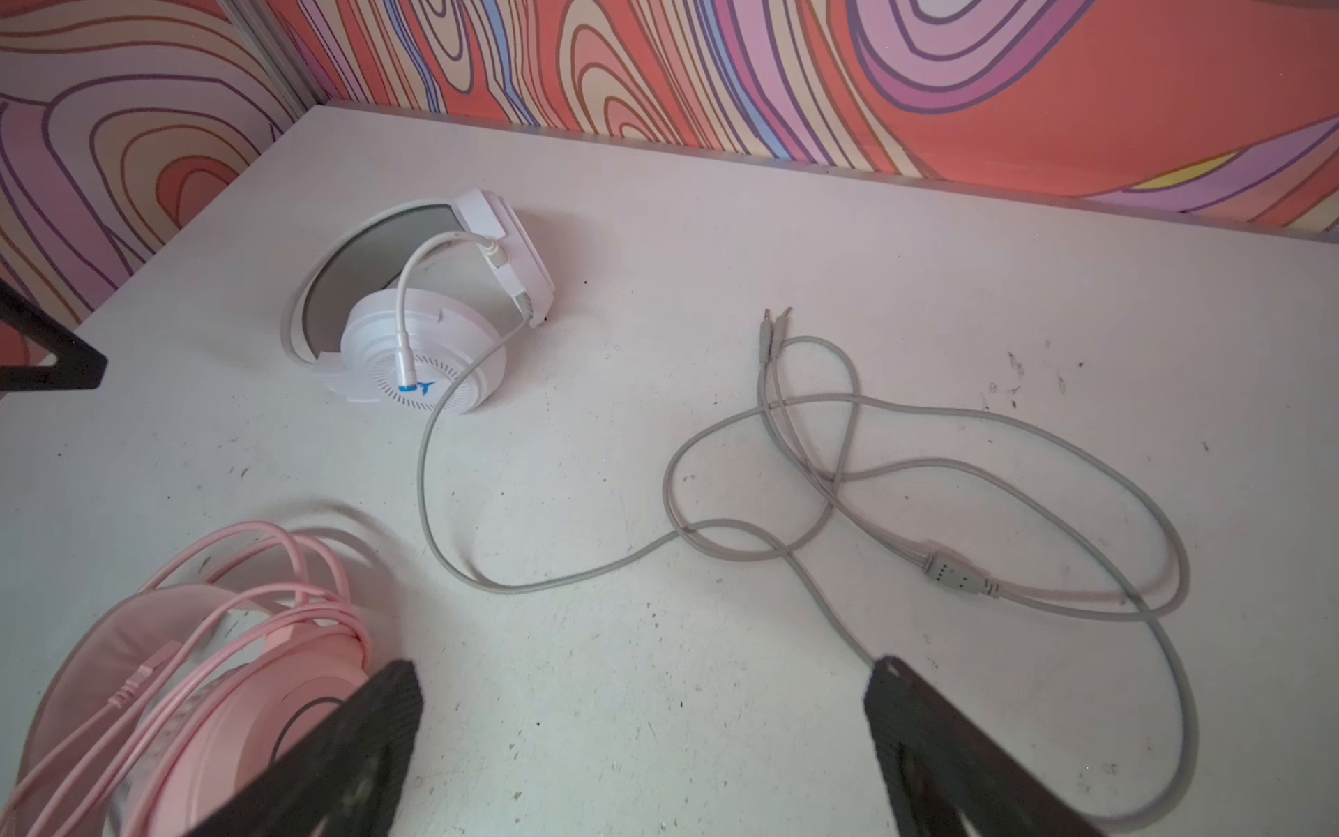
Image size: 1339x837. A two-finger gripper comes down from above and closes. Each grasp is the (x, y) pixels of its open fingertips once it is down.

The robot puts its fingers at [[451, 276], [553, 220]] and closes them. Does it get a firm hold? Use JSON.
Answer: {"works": true}

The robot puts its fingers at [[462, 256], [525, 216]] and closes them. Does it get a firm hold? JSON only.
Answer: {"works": true}

